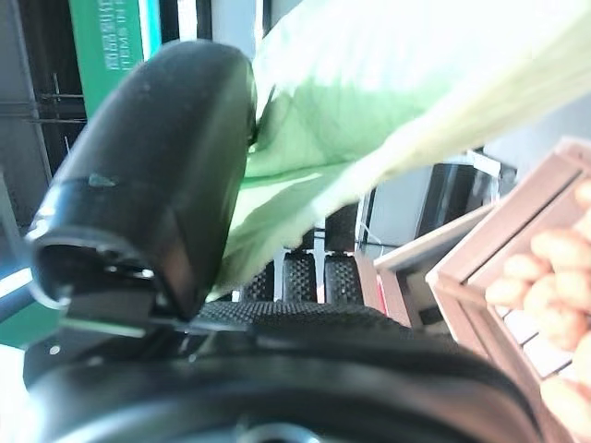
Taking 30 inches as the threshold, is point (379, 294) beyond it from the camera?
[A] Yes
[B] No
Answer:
[B] No
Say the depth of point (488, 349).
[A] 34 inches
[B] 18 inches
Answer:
[B] 18 inches
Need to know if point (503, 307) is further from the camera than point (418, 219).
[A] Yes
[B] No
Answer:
[B] No
